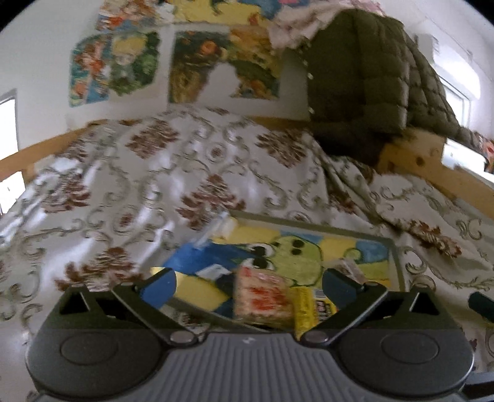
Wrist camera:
Let's figure out how wide the red-and-white snack pack @ (262, 297) is. [cm] A rough figure will do. Leave out the unit.

7

Which one is more in the foreground, the patterned bedspread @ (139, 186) or the tray?

tray

